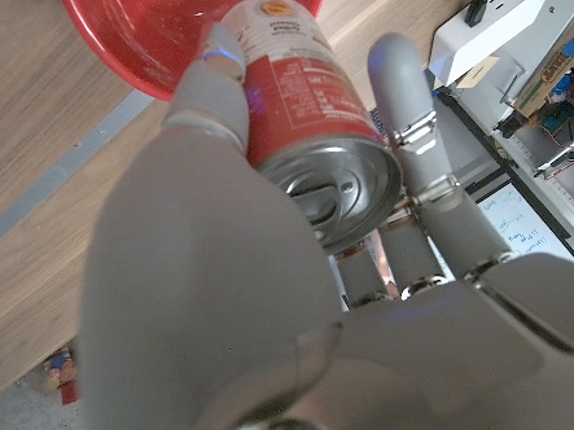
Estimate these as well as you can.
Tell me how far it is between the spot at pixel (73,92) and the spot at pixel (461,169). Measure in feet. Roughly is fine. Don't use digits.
seven feet
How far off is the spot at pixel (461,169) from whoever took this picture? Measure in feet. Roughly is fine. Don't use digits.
six feet
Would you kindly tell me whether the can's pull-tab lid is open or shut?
Shut
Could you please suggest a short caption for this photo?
Robot hand gripping a can
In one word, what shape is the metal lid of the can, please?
Round
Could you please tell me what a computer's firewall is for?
Blocking unwanted network traffic
